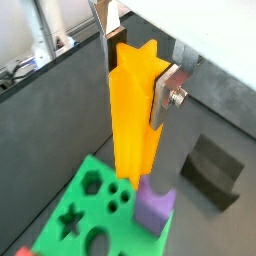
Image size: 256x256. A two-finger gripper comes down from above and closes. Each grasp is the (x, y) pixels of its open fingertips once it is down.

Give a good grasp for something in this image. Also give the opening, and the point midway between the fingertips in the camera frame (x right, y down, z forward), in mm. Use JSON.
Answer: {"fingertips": [[203, 199], [214, 179]], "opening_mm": 55, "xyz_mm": [205, 109, 377]}

